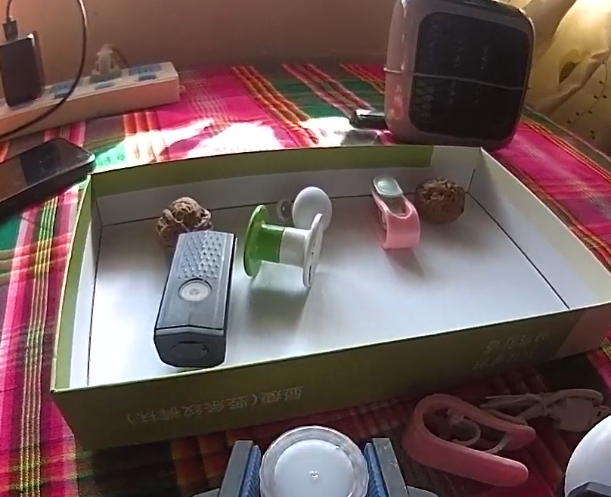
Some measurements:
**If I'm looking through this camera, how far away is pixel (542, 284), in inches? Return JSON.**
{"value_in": 9.3}

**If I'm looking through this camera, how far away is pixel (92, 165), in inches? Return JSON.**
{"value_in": 11.8}

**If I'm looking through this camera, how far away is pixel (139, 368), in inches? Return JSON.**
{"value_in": 6.8}

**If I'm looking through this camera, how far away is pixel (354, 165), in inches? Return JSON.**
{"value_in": 10.8}

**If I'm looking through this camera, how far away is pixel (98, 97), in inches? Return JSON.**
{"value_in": 15.3}

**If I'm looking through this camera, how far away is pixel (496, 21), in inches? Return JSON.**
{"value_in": 12.0}

